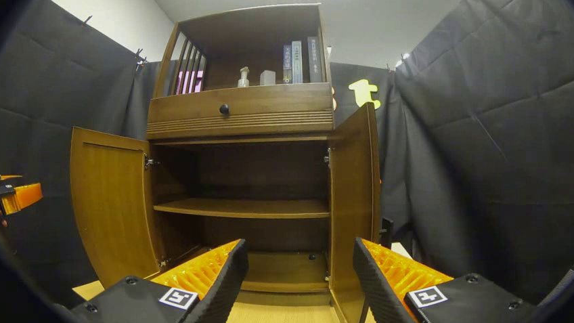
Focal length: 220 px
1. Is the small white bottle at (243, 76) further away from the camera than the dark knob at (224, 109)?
yes
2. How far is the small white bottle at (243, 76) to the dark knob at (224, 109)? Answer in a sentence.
The distance of the small white bottle at (243, 76) from the dark knob at (224, 109) is about 33.7 centimeters.
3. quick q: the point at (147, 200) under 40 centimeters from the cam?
no
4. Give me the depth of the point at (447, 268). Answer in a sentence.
The photo places the point at (447, 268) at a depth of 69.7 centimeters.
